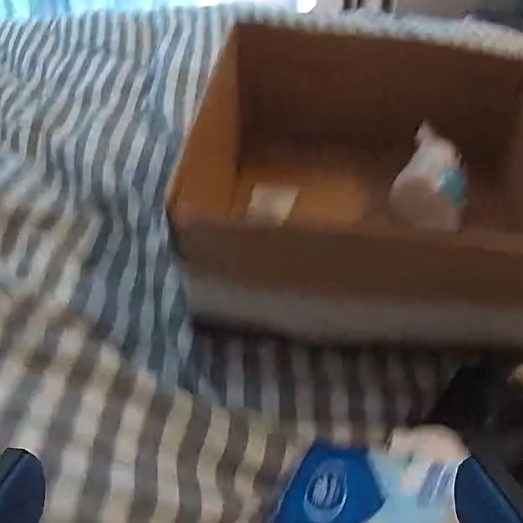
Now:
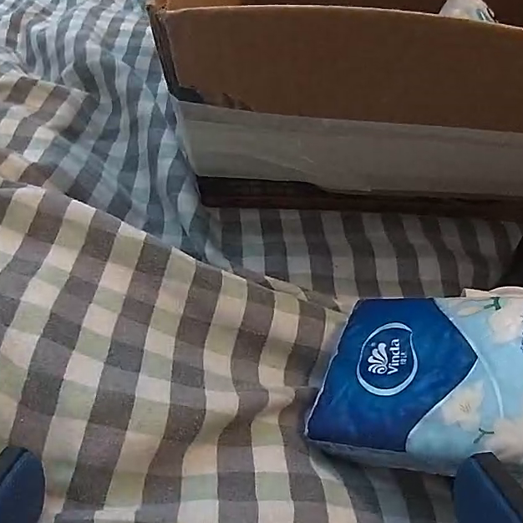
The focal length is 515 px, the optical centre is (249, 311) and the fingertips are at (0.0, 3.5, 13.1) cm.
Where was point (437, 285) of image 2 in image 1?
[378, 420]
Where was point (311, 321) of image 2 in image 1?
[274, 451]
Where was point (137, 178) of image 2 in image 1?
[143, 306]
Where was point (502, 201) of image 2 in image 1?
[441, 345]
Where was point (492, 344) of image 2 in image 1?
[397, 494]
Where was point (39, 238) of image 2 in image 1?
[77, 381]
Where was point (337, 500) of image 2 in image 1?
out of view
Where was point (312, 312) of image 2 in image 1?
[276, 444]
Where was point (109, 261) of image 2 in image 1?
[129, 401]
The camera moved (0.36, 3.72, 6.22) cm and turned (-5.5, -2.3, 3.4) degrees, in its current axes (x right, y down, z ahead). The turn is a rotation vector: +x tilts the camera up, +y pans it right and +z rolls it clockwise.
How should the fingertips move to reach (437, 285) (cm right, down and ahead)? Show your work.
Match in image 1: (378, 420)
Lens distortion: small
Corrected for the turn = (378, 420) rotated by (5.5, 2.3, -3.4) degrees = (403, 362)
Disparity in y = 362 − 285 = 77 px
Pixels from centre = 362 − 311 = 51 px
Depth = (focal length × move down − pixels from centre × move ahead) ÷ disparity = (515 × 3.72 − 51 × 6.22) ÷ 77 = (1915.8 − 317.22) ÷ 77 = 1598.58 ÷ 77 = 20.8 cm
Right of the camera ≈ 8.0 cm
Down from the camera ≈ -1.1 cm
Offset = (right, down, depth) − fingertips = (8.0, -1.1, 20.8) − (0.0, 3.5, 13.1) = (8.0, -4.6, 7.7) cm
If I closed now, would that point be between the fingertips? no
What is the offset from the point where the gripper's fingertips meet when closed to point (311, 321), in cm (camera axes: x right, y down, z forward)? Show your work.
Match in image 1: (274, 451)
Lens distortion: small
Corrected for the turn = (274, 451) rotated by (5.5, 2.3, -3.4) degrees = (301, 397)
Disparity in y = 397 − 321 = 76 px
Pixels from centre = 397 − 311 = 86 px
Depth = (focal length × move down − pixels from centre × move ahead) ÷ disparity = (515 × 3.72 − 86 × 6.22) ÷ 76 = (1915.8 − 534.92) ÷ 76 = 1380.88 ÷ 76 = 18.2 cm
Right of the camera = (x − centre x) × depth ÷ focal length = (311 − 249) × 18.2 ÷ 515 = 2.2 cm
Down from the camera = (y − centre y) × depth ÷ focal length = (321 − 311) × 18.2 ÷ 515 = 0.4 cm
Offset = (right, down, depth) − fingertips = (2.2, 0.4, 18.2) − (0.0, 3.5, 13.1) = (2.2, -3.1, 5.1) cm
If I closed now, would that point be between the fingertips? no
